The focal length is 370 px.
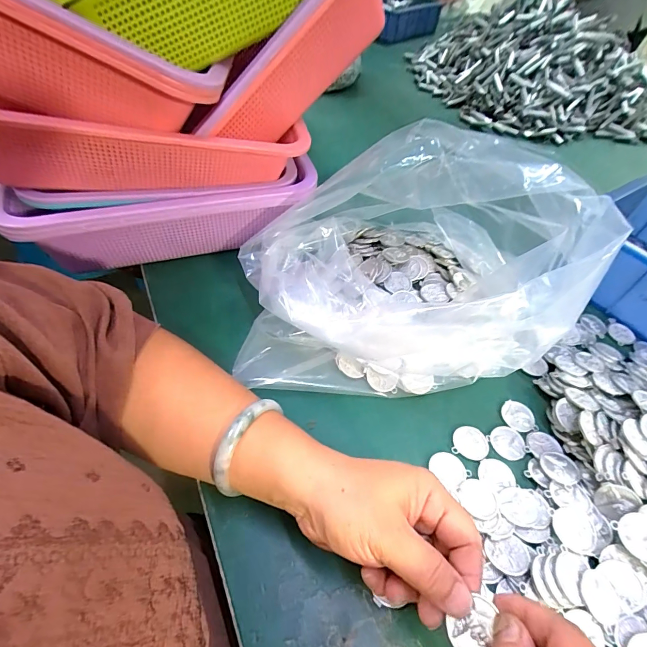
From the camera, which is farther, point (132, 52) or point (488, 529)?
point (488, 529)

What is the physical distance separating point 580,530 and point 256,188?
15.59 inches

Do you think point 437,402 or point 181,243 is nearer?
point 437,402

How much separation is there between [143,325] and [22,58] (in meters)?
0.192

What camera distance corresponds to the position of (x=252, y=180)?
386mm

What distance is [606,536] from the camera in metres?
0.273

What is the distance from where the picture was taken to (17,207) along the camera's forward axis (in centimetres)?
33.4

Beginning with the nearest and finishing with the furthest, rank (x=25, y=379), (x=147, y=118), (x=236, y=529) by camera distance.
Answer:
(x=25, y=379)
(x=236, y=529)
(x=147, y=118)

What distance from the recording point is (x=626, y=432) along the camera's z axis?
30.7cm

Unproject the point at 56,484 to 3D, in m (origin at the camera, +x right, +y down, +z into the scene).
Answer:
(-0.119, 0.072, 0.166)

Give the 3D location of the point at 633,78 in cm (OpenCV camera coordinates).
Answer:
(62.5, -49.5, 75.7)

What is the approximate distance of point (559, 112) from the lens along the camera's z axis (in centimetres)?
73.6

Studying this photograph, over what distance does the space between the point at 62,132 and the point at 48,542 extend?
27.3 cm

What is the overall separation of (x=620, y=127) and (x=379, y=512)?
0.949 m

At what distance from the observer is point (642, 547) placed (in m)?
0.257

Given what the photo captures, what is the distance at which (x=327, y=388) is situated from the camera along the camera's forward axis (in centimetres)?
33.6

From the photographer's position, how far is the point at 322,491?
0.215 m

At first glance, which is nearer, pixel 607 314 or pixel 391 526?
pixel 391 526

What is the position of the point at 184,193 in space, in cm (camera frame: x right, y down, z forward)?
(-13.3, -12.4, 35.8)

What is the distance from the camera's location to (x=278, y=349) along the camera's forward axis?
352mm

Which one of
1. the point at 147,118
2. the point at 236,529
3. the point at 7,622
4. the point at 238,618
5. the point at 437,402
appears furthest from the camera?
the point at 437,402

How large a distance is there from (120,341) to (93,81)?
7.21 inches

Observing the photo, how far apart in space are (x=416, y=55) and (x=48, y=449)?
115.0cm
